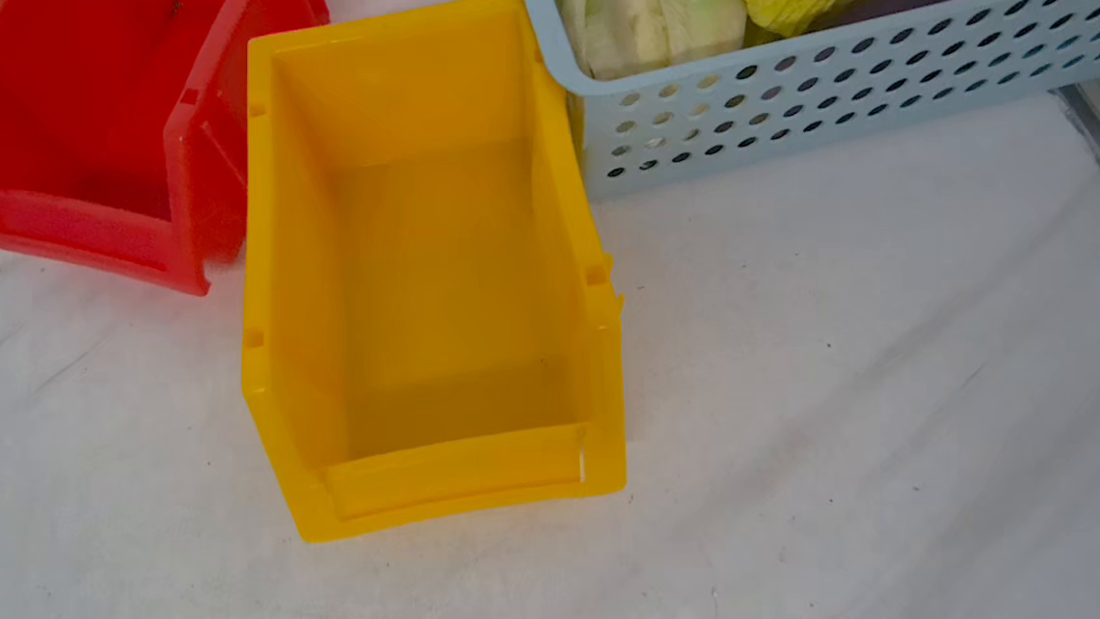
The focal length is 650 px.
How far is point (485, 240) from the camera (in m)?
0.305
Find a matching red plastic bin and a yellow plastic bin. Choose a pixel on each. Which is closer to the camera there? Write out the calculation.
Matching red plastic bin: at (89, 90), depth ≈ 33.7 cm
Yellow plastic bin: at (429, 351), depth ≈ 28.6 cm
Comparison: 28.6 < 33.7
Closer: yellow plastic bin
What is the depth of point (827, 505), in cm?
25.0
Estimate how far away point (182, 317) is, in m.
0.306
